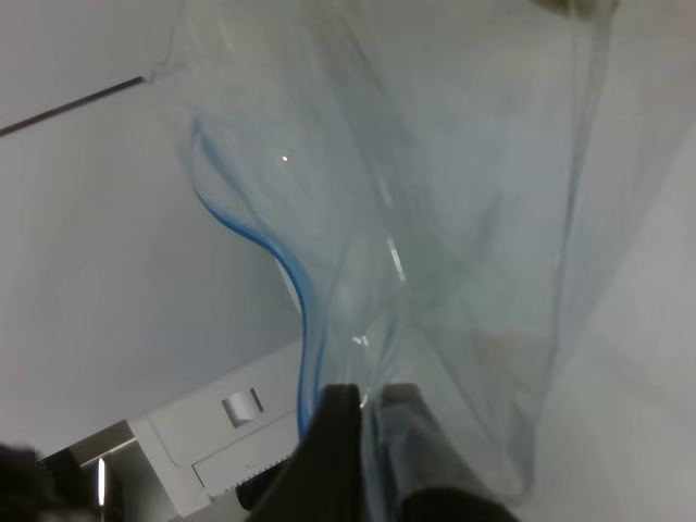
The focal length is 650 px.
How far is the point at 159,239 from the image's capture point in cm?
54.4

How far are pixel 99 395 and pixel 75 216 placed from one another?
0.601 ft

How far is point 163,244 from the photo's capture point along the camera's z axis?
54.8 cm

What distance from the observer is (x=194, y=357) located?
24.81 inches

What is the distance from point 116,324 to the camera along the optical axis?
1.883 feet

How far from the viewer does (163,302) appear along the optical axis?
0.578 meters

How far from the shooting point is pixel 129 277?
554 millimetres

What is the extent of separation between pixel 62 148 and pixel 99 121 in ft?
0.112

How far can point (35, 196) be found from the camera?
499 mm

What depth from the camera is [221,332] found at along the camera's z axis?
2.040 feet

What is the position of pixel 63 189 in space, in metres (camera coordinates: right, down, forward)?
(-0.214, -0.057, 0.502)

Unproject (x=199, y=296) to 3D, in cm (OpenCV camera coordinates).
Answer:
(-13.1, 2.8, 58.6)

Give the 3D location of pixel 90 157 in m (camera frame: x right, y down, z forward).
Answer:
(-0.192, -0.081, 0.497)

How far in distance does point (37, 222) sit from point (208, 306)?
158mm

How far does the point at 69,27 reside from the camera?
1.476 feet
